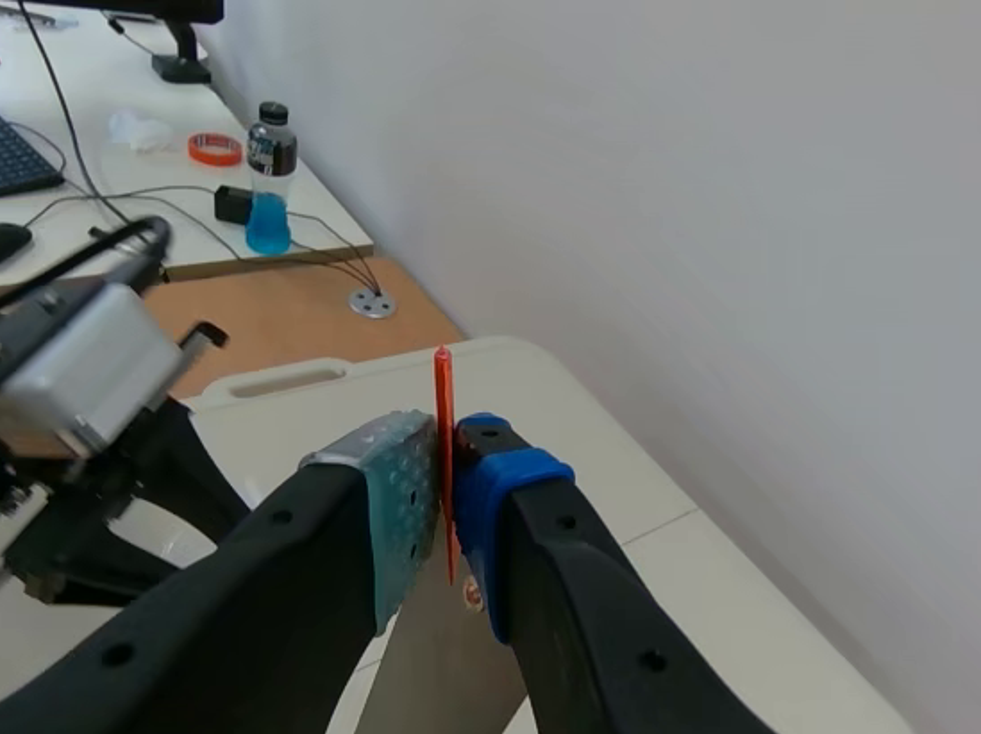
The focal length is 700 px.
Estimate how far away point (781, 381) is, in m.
0.685
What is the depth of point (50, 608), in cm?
41.7
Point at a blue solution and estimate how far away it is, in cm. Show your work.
Position in the image: (270, 236)
Edge pixels: (268, 193), (268, 254)
Apparent size = 254 - 193 = 61 px
Actual size ≈ 9.2 cm
Depth = focal length * actual size / apparent size = 700 * 9.2 / 61 = 105.6 cm
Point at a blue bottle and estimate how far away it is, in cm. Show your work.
Position in the image: (274, 150)
Edge pixels: (272, 102), (272, 254)
Apparent size = 254 - 102 = 152 px
Actual size ≈ 22.7 cm
Depth = focal length * actual size / apparent size = 700 * 22.7 / 152 = 104.5 cm
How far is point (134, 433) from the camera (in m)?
0.235
